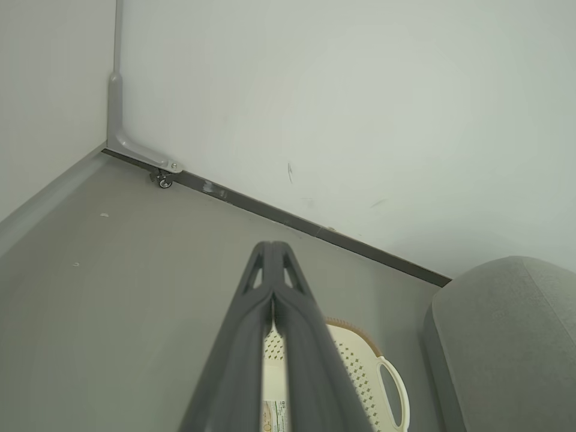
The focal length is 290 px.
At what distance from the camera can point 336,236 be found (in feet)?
3.164

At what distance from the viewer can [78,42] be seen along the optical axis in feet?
1.871

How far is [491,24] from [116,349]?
96.8cm

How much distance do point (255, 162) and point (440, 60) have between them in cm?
51.1

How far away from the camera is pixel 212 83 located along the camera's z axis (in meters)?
0.736

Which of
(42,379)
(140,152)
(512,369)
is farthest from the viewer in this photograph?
(140,152)

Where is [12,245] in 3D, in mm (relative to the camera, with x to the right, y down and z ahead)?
(-572, 59, 563)

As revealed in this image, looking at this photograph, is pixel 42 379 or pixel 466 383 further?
pixel 466 383

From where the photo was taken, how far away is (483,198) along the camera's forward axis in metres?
0.818

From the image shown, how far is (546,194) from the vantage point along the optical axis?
0.779m

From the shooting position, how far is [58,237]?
61.7 cm

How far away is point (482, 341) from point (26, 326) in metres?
0.860

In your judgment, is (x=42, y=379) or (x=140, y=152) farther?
(x=140, y=152)

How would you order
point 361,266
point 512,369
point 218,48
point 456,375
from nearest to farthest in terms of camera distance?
point 512,369 → point 456,375 → point 218,48 → point 361,266

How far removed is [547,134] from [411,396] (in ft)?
2.319

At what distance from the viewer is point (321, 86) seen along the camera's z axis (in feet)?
2.337

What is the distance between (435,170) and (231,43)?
60.8 centimetres

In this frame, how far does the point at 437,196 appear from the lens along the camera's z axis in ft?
2.743

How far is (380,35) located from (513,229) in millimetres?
674

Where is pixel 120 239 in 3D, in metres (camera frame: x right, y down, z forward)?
(-0.402, 0.057, 0.680)

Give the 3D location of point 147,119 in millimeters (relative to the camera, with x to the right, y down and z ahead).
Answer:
(-393, -271, 810)

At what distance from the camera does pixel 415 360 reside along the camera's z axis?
0.757 metres
